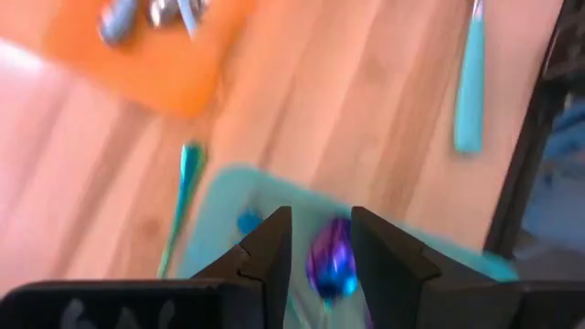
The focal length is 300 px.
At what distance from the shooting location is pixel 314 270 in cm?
21.0

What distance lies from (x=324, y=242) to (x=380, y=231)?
5.13 inches

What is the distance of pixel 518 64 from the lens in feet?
0.788

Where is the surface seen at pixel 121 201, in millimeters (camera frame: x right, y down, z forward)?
(-147, 29, 248)

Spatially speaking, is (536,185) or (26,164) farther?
(26,164)

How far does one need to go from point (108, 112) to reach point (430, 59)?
0.280 metres

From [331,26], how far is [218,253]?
21.3 centimetres

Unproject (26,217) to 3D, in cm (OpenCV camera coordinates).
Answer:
(-23.1, 4.3, 25.1)

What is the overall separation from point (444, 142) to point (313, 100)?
11.1cm

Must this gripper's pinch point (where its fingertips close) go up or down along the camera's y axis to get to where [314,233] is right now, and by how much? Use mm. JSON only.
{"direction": "down", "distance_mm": 34}

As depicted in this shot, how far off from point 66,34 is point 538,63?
0.411m

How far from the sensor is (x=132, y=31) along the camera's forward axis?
0.263 meters

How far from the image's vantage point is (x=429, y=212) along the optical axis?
0.233 metres

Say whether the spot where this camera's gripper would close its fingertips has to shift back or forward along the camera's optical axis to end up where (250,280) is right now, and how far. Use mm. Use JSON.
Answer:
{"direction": "back", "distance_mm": 52}

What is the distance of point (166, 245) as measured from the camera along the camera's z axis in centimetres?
24.2

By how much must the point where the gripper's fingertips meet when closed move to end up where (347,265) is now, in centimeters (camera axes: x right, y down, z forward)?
(2.6, 4.9, 9.4)

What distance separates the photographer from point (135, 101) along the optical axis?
257mm

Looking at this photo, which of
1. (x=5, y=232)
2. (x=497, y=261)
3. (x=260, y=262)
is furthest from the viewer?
(x=5, y=232)

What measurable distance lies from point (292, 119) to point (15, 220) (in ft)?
0.832

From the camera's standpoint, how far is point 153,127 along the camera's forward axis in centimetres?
25.3

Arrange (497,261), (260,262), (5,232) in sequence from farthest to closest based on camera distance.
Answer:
(5,232) > (497,261) > (260,262)

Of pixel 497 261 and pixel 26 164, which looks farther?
pixel 26 164

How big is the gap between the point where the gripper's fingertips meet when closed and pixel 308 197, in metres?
0.130

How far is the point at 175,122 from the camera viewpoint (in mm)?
253

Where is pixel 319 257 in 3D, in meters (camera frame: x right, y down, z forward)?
(0.017, 0.063, 0.209)

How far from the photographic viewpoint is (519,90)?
0.782 ft

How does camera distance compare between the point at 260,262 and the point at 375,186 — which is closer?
the point at 260,262
